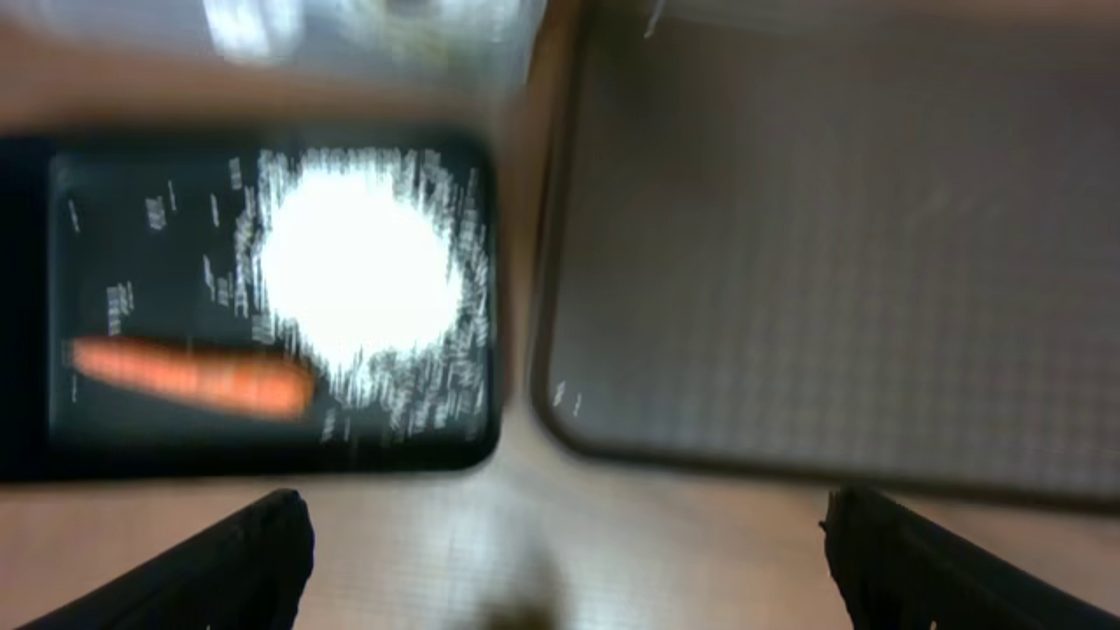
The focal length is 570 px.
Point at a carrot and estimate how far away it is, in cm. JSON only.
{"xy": [238, 384], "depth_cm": 30.2}
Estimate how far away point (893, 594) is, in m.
0.078
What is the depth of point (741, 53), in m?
0.348
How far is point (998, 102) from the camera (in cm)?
35.4
